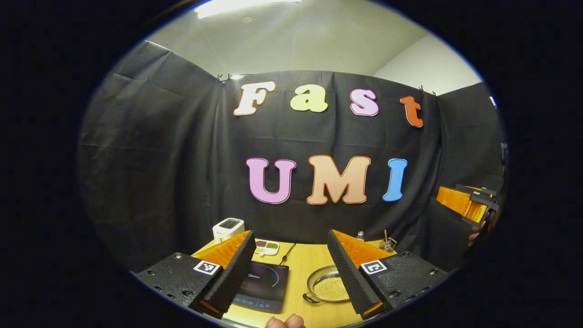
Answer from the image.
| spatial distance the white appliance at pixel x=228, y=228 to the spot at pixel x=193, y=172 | 47 centimeters |
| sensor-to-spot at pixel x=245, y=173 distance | 85 centimeters |
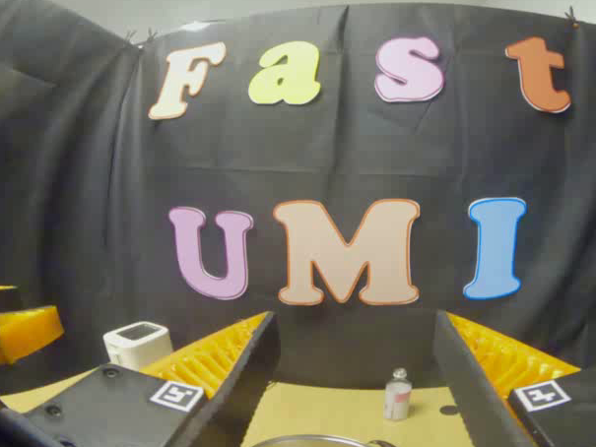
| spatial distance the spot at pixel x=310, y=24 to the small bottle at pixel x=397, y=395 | 118 centimeters |
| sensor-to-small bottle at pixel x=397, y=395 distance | 60 centimeters |
